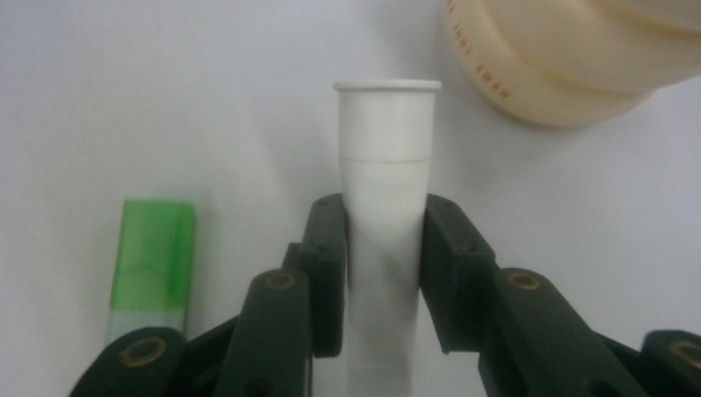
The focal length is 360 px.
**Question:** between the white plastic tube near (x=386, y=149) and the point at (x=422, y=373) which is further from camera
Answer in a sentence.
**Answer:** Of the white plastic tube near (x=386, y=149) and the point at (x=422, y=373), the more distant from the viewpoint is the point at (x=422, y=373).

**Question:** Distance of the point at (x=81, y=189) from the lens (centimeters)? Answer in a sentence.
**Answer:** Measured from the camera, the point at (x=81, y=189) is 14.5 centimeters away.

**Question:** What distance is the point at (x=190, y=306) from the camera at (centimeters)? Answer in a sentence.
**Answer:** The camera is separated from the point at (x=190, y=306) by 14.1 centimeters.

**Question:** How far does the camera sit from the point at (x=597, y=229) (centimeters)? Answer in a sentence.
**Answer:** The distance from the camera to the point at (x=597, y=229) is 16.1 centimeters.

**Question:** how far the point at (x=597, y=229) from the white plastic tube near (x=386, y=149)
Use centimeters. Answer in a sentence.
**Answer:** Going straight from the point at (x=597, y=229) to the white plastic tube near (x=386, y=149) covers 13.5 centimeters.

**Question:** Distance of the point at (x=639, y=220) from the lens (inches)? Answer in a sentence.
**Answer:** The z-distance from the camera to the point at (x=639, y=220) is 6.4 inches.

